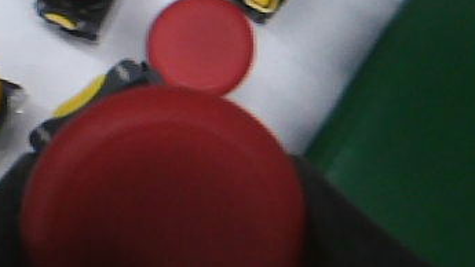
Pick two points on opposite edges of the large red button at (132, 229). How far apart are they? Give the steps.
Physical span: about 4.0 cm
Edges: (21, 209), (298, 260)
Span in the image = sqrt((298 - 21)^2 + (260 - 209)^2) = 282 px
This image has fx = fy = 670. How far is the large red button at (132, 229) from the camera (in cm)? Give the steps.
Distance = focal length * physical span / span in the image = 670 * 4.0 / 282 = 9.5 cm
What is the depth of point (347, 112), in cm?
23.9
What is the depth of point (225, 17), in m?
0.235
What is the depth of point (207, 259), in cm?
9.2
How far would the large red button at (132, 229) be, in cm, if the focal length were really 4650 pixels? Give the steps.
Distance = focal length * physical span / span in the image = 4650 * 4.0 / 282 = 66.0 cm
